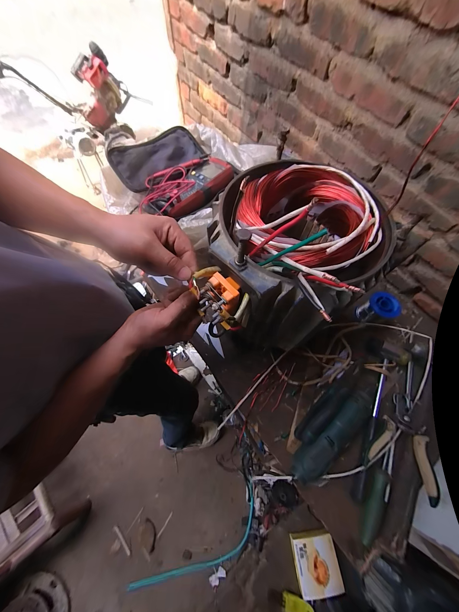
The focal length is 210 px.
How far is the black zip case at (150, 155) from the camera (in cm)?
53.2
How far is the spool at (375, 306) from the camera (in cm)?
48.2
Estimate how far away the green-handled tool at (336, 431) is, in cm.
37.3
